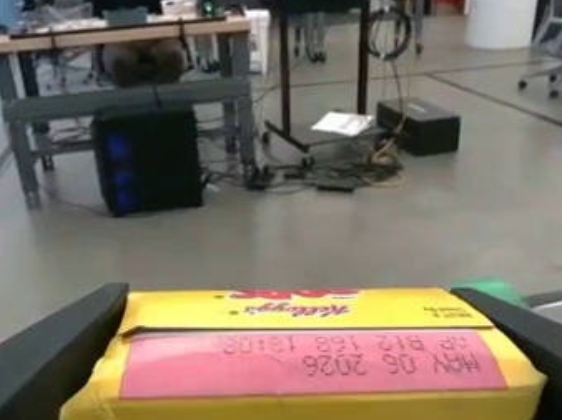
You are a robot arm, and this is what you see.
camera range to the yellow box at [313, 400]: 3.0 inches.
